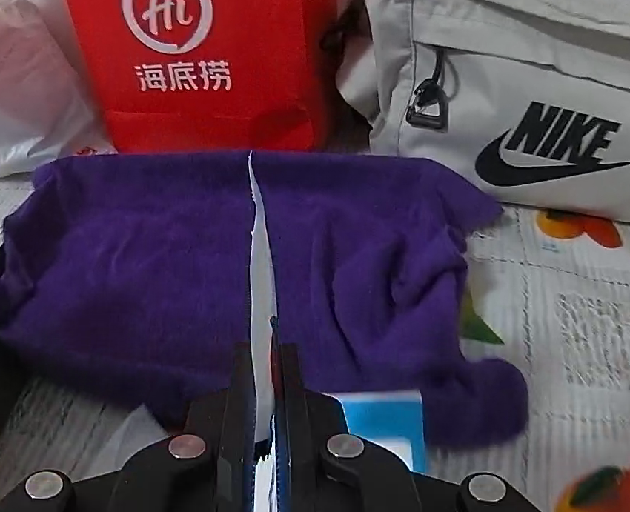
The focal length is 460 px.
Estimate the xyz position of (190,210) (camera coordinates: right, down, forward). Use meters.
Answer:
(-0.103, -0.037, 0.368)

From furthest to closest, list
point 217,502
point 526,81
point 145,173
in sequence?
point 145,173 > point 526,81 > point 217,502

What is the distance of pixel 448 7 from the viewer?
29.2 centimetres

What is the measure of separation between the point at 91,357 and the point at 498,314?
10.12 inches

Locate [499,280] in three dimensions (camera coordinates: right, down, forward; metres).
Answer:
(0.134, 0.018, 0.311)

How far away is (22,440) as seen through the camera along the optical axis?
0.745 feet

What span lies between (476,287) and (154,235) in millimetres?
249

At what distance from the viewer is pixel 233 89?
365 millimetres

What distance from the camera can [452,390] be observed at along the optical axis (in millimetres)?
212

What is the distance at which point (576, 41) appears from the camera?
0.921 feet

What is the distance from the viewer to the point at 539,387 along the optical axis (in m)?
0.249

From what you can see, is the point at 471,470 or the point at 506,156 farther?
the point at 506,156

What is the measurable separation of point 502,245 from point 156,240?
271 mm

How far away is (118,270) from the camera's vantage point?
32.2cm

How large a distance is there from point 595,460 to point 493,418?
0.076m

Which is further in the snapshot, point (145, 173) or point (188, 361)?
point (145, 173)

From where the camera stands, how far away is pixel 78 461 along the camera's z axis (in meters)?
0.221

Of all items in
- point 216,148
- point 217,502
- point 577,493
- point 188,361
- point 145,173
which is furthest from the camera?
point 216,148

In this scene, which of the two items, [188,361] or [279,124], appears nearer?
[188,361]

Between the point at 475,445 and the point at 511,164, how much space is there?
0.213 meters

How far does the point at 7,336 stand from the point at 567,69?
432 millimetres

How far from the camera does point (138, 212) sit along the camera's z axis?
371 mm

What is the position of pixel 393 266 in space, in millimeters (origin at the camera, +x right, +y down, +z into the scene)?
(53, 7, 309)
